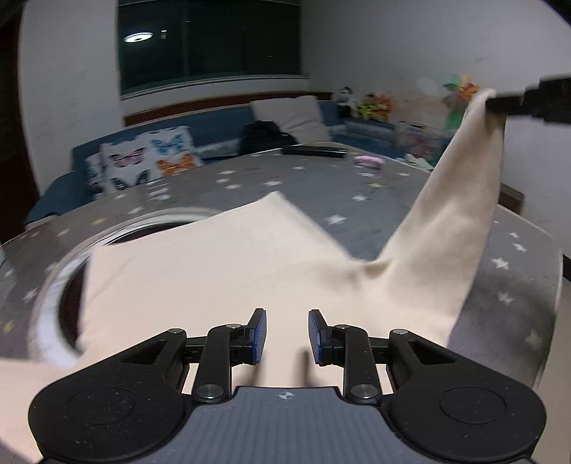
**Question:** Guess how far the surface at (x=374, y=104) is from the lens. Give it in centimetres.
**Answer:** It's 204.1 cm away.

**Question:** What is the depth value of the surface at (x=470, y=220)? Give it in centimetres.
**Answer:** The surface at (x=470, y=220) sits about 18.9 cm away.

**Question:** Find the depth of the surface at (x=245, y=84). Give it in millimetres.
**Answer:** I'd say 2248 mm.

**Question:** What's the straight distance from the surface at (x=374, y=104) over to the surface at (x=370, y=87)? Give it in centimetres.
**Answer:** It comes to 19.1 cm.

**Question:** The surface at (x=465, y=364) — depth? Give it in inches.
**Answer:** Close to 2.4 in.

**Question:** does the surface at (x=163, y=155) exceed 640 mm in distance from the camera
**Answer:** yes

